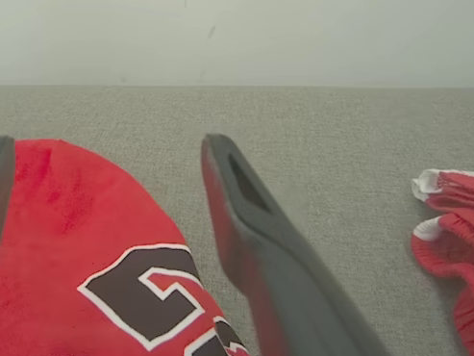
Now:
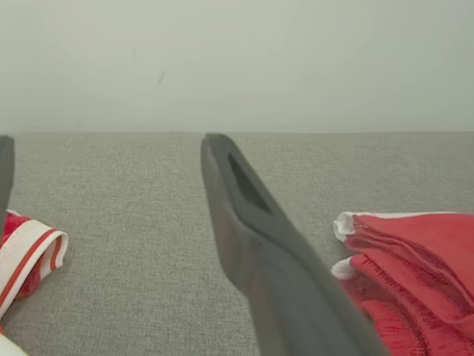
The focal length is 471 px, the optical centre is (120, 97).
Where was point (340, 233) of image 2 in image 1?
[422, 192]
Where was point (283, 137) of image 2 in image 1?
[347, 91]
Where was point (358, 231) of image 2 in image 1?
[445, 189]
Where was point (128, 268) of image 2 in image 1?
[189, 223]
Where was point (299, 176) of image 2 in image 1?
[369, 132]
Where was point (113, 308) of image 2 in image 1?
hidden
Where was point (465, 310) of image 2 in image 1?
out of view
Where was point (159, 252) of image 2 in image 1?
hidden
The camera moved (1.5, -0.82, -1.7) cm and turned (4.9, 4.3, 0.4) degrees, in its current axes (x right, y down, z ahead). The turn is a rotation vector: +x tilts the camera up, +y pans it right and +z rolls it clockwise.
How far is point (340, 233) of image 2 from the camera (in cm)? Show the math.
In image 1: (422, 192)
Lens distortion: small
Corrected for the turn = (422, 192) rotated by (-4.9, -4.3, -0.4) degrees = (381, 228)
Disparity in x = 381 − 340 = 41 px
Pixels from centre = 381 − 120 = 261 px
Depth = (focal length × move right − pixels from centre × move ahead) ÷ disparity = (471 × 1.5 − 261 × (-1.7)) ÷ 41 = (706.5 − (-443.7)) ÷ 41 = 1150.2 ÷ 41 = 28.1 cm
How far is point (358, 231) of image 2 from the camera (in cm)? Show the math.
In image 1: (445, 189)
Lens distortion: too large to triangulate
Depth by eye ≈ 25.6 cm
